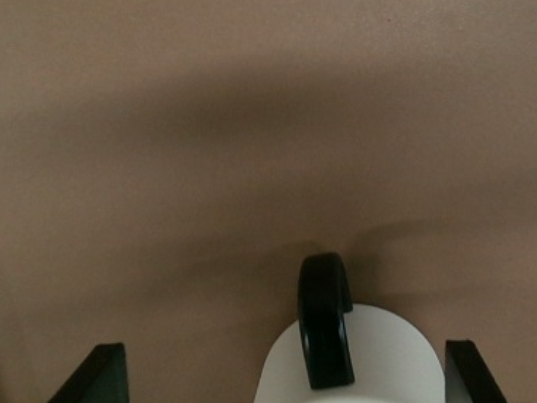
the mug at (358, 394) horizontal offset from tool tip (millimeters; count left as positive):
-23
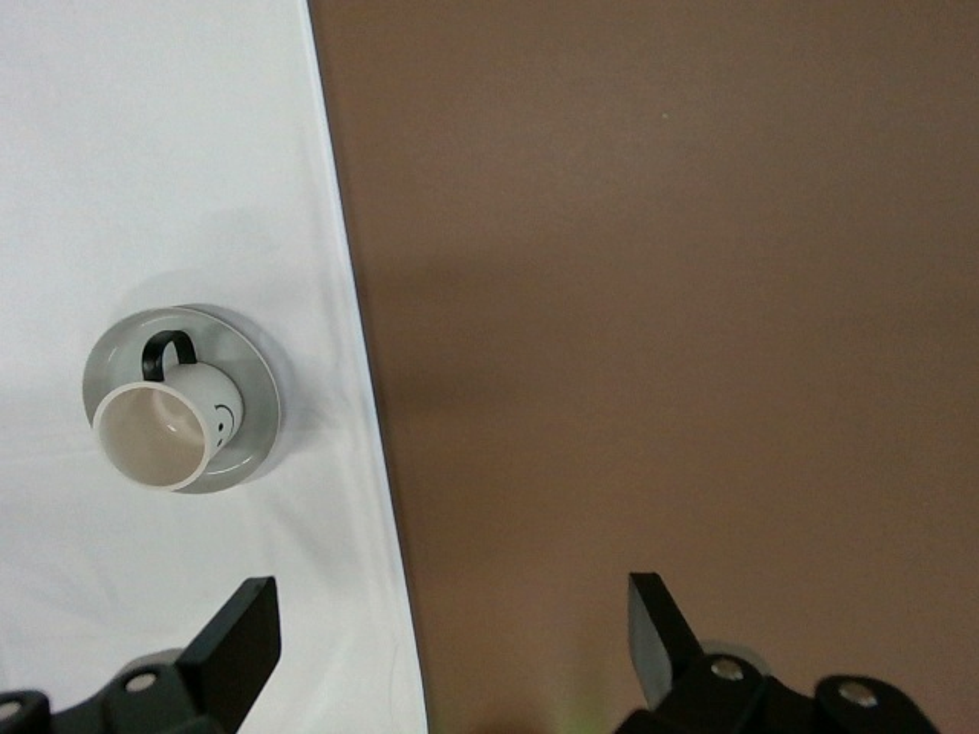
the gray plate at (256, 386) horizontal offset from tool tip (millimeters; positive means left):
208
